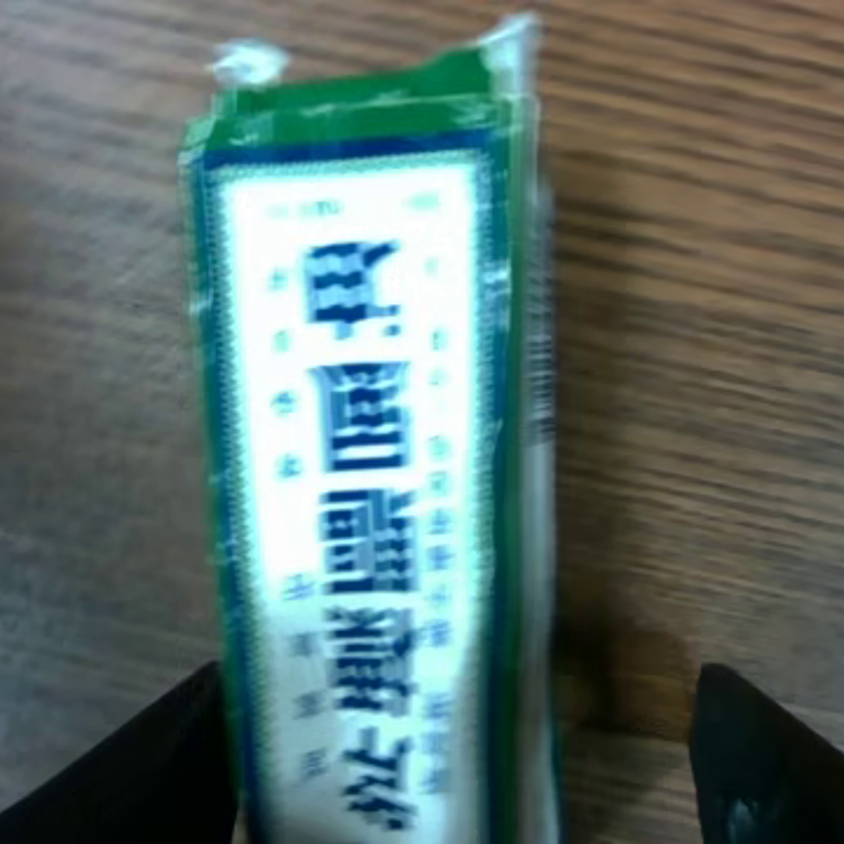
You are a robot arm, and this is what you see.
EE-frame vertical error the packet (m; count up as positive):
0.062
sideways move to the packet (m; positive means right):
-0.007
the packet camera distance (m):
0.059
